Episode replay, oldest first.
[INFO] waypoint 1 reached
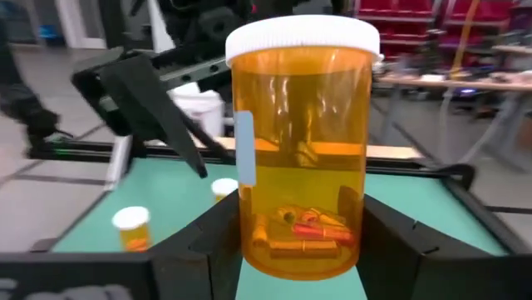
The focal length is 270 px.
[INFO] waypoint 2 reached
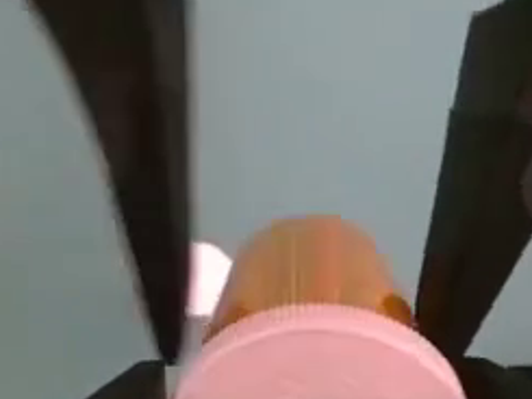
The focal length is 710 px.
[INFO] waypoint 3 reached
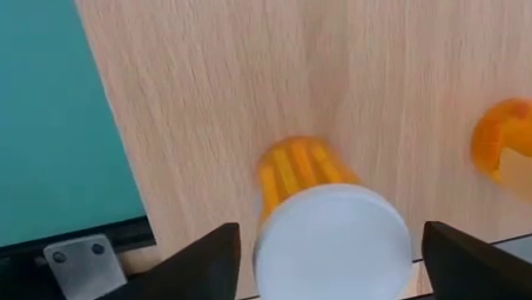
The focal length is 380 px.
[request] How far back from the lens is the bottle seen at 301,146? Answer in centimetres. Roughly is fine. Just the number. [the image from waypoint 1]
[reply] 8
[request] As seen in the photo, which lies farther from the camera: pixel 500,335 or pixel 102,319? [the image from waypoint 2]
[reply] pixel 500,335
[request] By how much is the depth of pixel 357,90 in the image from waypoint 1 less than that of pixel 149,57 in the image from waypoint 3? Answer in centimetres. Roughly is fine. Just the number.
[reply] 7
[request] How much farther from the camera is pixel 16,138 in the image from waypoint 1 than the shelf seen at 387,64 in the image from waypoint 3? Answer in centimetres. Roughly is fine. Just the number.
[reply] 248
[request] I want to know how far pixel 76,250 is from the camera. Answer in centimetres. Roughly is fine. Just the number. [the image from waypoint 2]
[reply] 30
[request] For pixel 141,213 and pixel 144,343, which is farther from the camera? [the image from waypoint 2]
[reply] pixel 144,343
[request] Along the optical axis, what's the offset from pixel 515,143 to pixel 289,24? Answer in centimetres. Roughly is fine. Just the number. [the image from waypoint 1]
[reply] -282
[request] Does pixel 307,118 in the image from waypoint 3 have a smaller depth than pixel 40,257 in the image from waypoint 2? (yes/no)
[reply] Yes
